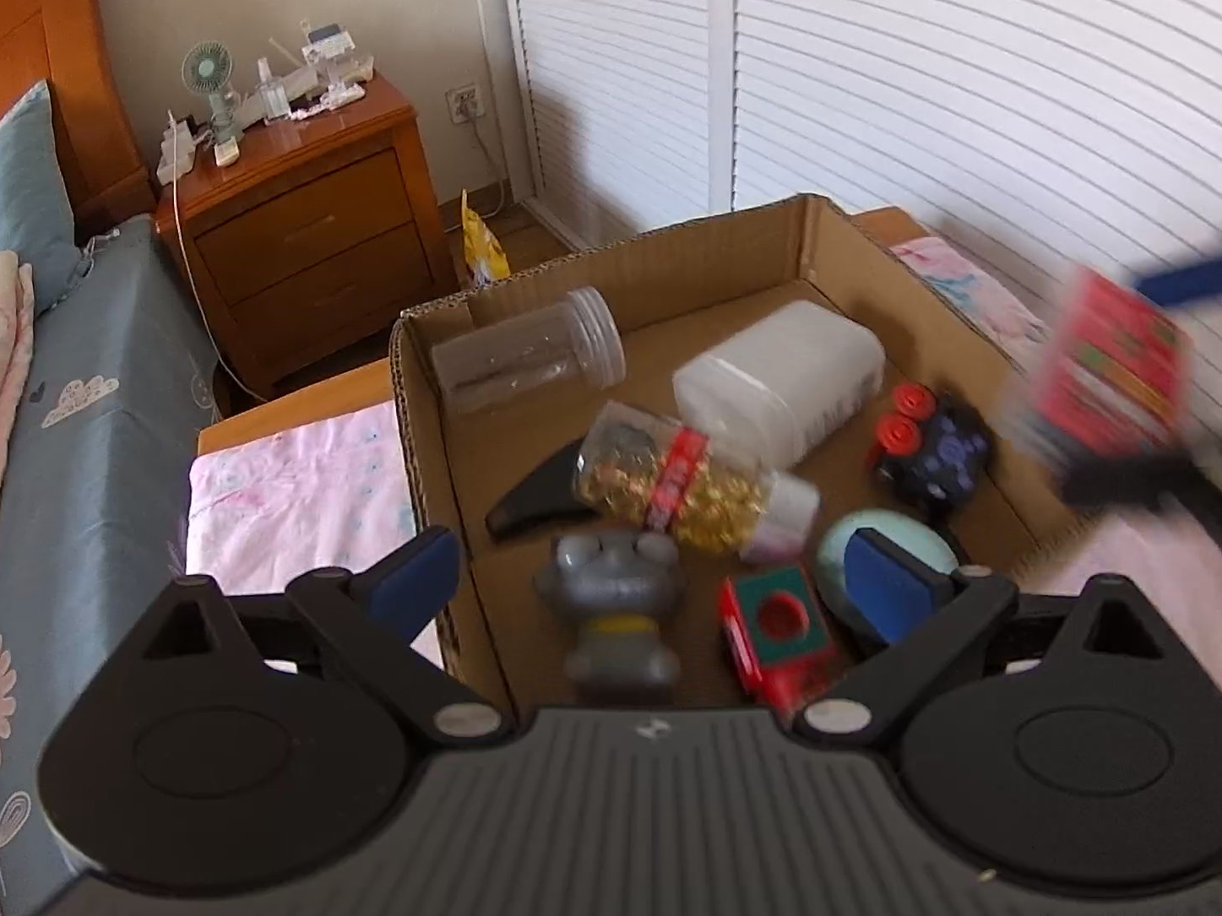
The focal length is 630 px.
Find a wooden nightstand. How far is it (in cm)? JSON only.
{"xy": [310, 243], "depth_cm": 93.1}
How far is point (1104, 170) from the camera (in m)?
0.37
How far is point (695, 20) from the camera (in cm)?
72.5
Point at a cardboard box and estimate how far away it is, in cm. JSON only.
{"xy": [681, 289], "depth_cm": 35.9}
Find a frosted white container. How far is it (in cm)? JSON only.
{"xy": [793, 376], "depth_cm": 26.8}
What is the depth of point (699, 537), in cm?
23.3
